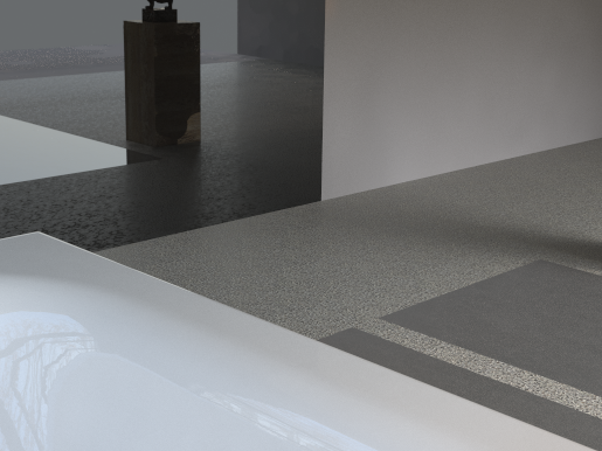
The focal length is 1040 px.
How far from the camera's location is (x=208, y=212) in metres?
4.38

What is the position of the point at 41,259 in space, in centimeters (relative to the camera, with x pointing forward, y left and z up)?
(227, 55, -7)

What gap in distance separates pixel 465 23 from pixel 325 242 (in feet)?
5.78

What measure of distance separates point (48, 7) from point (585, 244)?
7.47 feet

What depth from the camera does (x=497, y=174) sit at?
5.43 metres

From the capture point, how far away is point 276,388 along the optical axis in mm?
1685

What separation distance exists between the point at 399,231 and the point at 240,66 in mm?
961

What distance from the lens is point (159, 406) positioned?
6.07ft

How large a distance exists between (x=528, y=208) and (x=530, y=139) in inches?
51.4

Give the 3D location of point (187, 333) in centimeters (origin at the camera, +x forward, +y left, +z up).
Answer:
(188, 20, -19)

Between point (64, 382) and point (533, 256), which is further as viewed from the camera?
point (533, 256)

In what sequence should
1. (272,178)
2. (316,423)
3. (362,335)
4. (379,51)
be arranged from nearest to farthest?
(316,423) → (362,335) → (272,178) → (379,51)

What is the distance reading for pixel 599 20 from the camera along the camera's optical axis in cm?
623

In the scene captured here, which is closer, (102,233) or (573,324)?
(573,324)

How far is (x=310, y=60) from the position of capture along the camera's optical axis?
460cm

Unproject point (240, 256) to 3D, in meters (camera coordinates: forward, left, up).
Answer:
(3.99, 0.23, -0.12)

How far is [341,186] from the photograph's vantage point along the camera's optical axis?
491 centimetres

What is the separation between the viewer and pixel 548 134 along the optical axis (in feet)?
20.0

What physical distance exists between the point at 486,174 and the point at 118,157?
2199 mm

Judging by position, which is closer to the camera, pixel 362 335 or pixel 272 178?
pixel 362 335

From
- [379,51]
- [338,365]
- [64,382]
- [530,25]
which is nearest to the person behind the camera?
[338,365]

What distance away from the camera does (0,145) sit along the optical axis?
144 inches

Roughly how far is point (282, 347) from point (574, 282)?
2.19 meters
